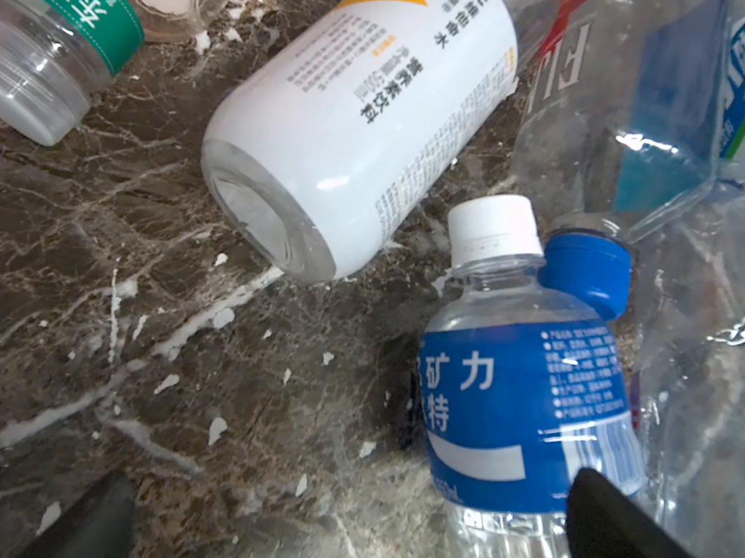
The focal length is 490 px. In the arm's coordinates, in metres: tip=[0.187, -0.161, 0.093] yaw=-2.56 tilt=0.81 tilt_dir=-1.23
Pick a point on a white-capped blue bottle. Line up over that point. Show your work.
White-capped blue bottle: at (526, 405)
Spot straight below the gripper: (284, 449)
Offset right in the picture ~ 0.059 m
Offset up in the picture ~ 0.015 m
Picture right, in the arm's axes = (cos(yaw), sin(yaw)) = (cos(-2.56), sin(-2.56)) = (-0.836, -0.549)
Picture up, in the arm's axes = (-sin(yaw), cos(yaw)) = (0.549, -0.836)
Move = offset right * picture right + offset up * picture up = 0.059 * (-0.836, -0.549) + 0.015 * (0.549, -0.836) = (-0.041, -0.045) m
Target = tip + move = (0.187, -0.161) + (-0.041, -0.045) = (0.146, -0.206) m
Length of the move = sqrt((-0.041)**2 + (-0.045)**2) = 0.061 m
Lined up already (within 0.02 m)? 0.061 >= 0.02, so no
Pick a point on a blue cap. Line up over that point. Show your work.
Blue cap: at (588, 271)
Spot straight below the gripper: (284, 449)
Offset right in the picture ~ 0.099 m
Offset up in the picture ~ 0.054 m
Picture right, in the arm's axes = (cos(yaw), sin(yaw)) = (cos(-2.56), sin(-2.56)) = (-0.836, -0.549)
Picture up, in the arm's axes = (-sin(yaw), cos(yaw)) = (0.549, -0.836)
Move = offset right * picture right + offset up * picture up = 0.099 * (-0.836, -0.549) + 0.054 * (0.549, -0.836) = (-0.053, -0.099) m
Target = tip + move = (0.187, -0.161) + (-0.053, -0.099) = (0.134, -0.260) m
Length of the move = sqrt((-0.053)**2 + (-0.099)**2) = 0.112 m
Lined up already (within 0.02 m)? 0.112 >= 0.02, so no
